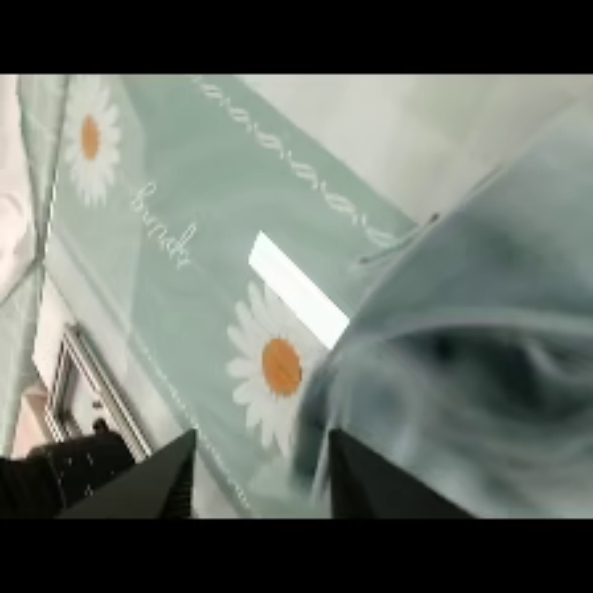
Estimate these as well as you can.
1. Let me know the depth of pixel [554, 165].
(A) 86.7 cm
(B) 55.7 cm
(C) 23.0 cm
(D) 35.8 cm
(C)
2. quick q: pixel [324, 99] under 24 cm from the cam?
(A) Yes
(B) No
(B)
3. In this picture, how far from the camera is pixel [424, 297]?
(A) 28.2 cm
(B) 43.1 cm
(A)
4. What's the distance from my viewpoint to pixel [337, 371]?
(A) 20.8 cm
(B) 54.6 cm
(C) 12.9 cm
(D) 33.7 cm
(D)
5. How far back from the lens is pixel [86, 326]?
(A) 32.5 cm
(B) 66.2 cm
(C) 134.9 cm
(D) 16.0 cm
(B)
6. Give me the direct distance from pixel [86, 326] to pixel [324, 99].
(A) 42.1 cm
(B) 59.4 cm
(A)
